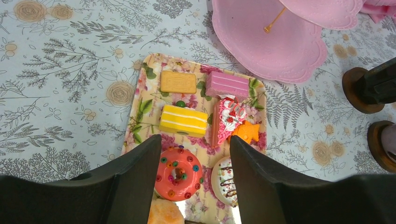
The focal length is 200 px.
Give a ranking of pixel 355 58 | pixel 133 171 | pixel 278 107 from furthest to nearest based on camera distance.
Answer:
1. pixel 355 58
2. pixel 278 107
3. pixel 133 171

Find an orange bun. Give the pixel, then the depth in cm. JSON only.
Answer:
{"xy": [164, 212], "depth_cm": 23.5}

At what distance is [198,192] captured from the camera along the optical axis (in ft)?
0.923

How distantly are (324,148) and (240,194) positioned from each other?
0.337 m

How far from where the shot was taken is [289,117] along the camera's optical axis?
1.219ft

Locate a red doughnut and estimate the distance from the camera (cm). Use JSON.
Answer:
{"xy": [178, 173], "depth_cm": 25.5}

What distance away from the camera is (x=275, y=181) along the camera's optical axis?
6.5 cm

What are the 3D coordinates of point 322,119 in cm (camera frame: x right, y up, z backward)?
(24.5, -1.0, -39.3)

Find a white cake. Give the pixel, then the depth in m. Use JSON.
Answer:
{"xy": [225, 175], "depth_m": 0.266}

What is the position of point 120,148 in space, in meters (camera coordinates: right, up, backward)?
(-0.108, -0.047, -0.274)

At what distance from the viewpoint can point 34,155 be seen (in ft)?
0.803

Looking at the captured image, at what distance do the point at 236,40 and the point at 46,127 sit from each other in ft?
1.103

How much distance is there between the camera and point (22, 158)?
241 mm

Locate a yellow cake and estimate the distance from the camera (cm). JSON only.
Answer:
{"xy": [183, 121], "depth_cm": 27.7}

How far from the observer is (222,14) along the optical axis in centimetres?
38.6

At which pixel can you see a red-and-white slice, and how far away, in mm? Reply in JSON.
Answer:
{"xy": [228, 119], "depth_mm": 286}

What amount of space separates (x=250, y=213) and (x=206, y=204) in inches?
8.11

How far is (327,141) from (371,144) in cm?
10.7

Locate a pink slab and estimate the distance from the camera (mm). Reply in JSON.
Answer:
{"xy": [228, 84], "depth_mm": 317}

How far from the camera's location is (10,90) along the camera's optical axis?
25.8 cm

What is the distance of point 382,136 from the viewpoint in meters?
0.402

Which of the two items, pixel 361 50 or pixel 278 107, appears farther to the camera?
pixel 361 50

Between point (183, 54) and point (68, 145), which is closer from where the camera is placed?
point (68, 145)
